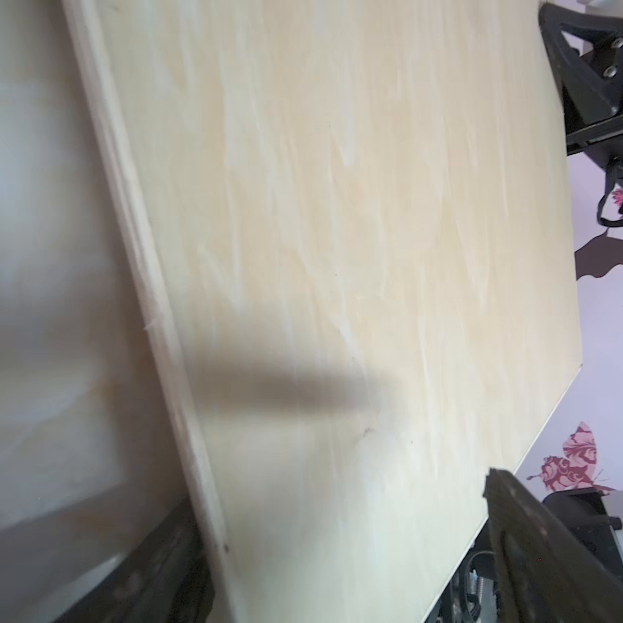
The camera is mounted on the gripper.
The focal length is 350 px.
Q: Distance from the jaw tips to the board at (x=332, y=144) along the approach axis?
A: around 5.0 centimetres
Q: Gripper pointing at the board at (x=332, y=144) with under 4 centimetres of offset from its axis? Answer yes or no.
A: no
